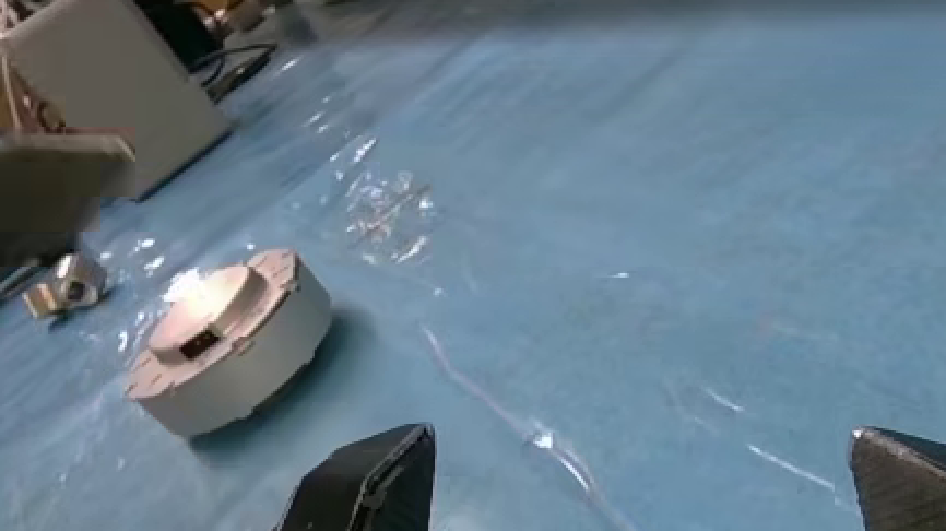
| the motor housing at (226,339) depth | 32.6 cm |
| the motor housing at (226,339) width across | 8.1 cm |
